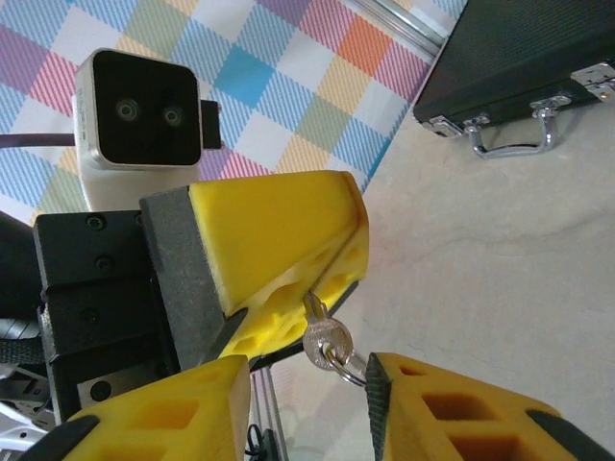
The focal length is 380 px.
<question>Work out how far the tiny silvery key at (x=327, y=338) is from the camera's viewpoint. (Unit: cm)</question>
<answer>Estimated at 9.6 cm.</answer>
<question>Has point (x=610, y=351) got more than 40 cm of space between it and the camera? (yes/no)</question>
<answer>No.</answer>
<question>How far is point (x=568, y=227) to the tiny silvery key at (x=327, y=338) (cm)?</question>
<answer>That's roughly 26.4 cm.</answer>
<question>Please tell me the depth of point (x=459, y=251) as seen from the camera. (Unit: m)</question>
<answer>It's about 0.378 m away.</answer>
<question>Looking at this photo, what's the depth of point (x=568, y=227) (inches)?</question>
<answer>I'd estimate 10.9 in.</answer>
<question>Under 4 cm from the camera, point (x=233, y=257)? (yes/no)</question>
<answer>No.</answer>
